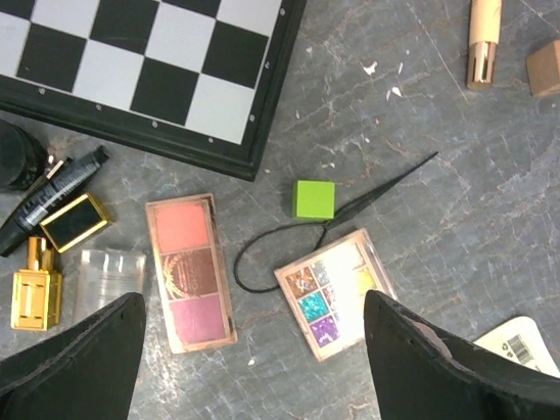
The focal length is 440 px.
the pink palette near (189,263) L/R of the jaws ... Left
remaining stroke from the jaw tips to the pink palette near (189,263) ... 0.105 meters
